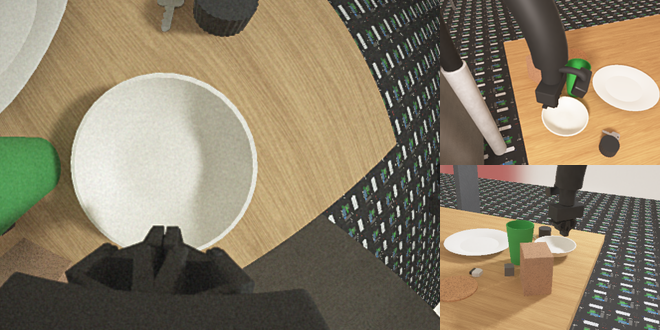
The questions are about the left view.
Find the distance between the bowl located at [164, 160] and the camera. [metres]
around 0.161 metres
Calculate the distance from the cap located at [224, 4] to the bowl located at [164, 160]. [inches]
around 4.8 inches
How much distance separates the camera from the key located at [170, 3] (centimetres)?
around 14.1 centimetres
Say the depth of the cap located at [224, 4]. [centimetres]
around 12.3 centimetres
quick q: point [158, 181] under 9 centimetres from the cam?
no
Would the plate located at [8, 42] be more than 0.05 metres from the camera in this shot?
yes
